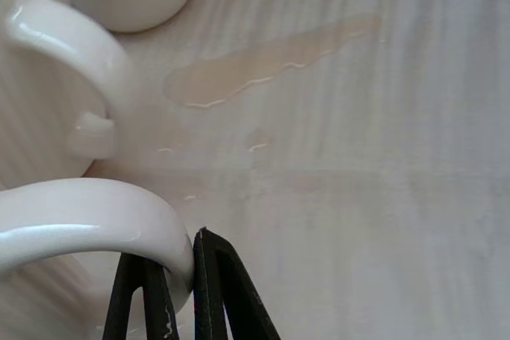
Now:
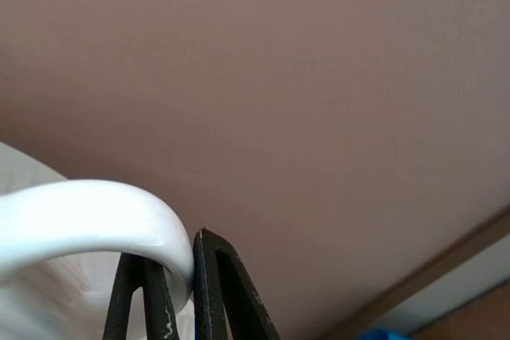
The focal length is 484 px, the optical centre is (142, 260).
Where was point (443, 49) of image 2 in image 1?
out of view
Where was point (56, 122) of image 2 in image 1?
out of view
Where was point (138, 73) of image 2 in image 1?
out of view
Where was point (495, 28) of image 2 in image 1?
out of view
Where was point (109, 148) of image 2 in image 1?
out of view
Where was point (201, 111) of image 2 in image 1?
out of view
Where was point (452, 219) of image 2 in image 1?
out of view
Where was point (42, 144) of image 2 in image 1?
out of view
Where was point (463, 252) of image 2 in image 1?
out of view
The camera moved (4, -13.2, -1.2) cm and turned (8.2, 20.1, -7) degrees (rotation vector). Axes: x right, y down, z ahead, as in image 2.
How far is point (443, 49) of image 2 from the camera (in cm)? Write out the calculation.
Same point in image 1: out of view, so can't triangulate
Depth by eye ~ 30.2 cm
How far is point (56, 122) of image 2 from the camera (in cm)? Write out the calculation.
Same point in image 1: out of view, so can't triangulate
Depth by eye ~ 37.9 cm
